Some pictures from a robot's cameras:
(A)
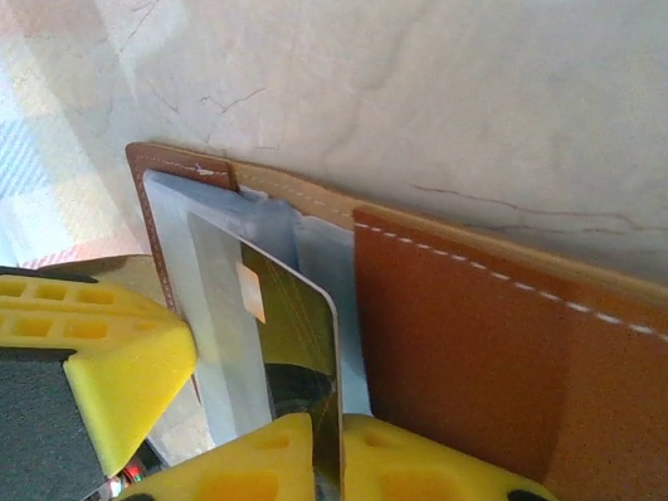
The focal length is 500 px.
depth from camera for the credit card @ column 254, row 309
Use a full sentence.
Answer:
The camera sees the credit card @ column 254, row 309 at a depth of 4.0 inches.
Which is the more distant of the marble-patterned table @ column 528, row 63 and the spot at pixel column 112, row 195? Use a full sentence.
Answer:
Of the marble-patterned table @ column 528, row 63 and the spot at pixel column 112, row 195, the one farther from the camera is the spot at pixel column 112, row 195.
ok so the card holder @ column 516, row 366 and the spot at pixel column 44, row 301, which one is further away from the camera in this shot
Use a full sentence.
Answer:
Of the card holder @ column 516, row 366 and the spot at pixel column 44, row 301, the one with the larger depth is the spot at pixel column 44, row 301.
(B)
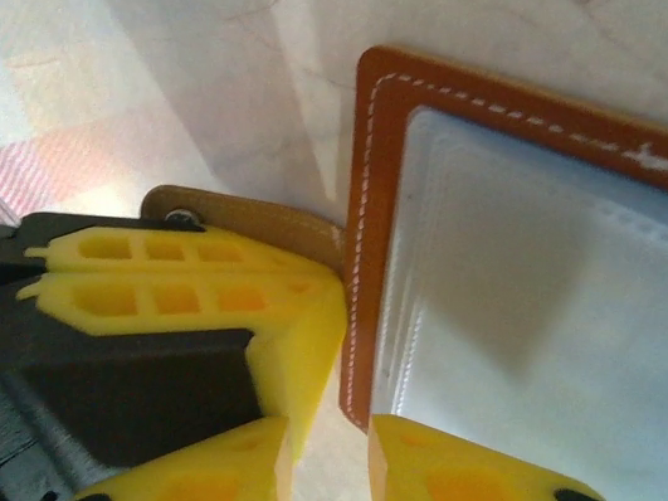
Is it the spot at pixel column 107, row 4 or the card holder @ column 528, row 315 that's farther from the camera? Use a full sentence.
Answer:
Between the card holder @ column 528, row 315 and the spot at pixel column 107, row 4, the one that lies farther from the camera is the spot at pixel column 107, row 4.
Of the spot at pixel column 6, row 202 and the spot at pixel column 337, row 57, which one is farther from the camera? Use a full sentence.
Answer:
Of the spot at pixel column 337, row 57 and the spot at pixel column 6, row 202, the one with the larger depth is the spot at pixel column 6, row 202.
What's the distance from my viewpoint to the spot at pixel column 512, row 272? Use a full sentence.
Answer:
Along the camera's viewing axis, the spot at pixel column 512, row 272 is 2.9 inches out.
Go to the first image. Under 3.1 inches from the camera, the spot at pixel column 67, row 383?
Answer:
No.
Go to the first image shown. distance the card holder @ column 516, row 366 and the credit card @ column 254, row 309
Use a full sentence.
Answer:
The card holder @ column 516, row 366 and the credit card @ column 254, row 309 are 2.1 inches apart.
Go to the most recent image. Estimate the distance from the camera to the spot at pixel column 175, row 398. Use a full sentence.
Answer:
The spot at pixel column 175, row 398 appears at a camera distance of 3.1 inches.
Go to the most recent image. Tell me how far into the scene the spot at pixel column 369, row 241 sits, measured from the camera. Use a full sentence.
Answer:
The camera sees the spot at pixel column 369, row 241 at a depth of 3.9 inches.
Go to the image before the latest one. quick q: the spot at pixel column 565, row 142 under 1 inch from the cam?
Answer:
No.
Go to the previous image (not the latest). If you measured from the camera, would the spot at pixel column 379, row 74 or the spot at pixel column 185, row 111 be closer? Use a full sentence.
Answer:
Of the spot at pixel column 185, row 111 and the spot at pixel column 379, row 74, the one nearer the lens is the spot at pixel column 379, row 74.
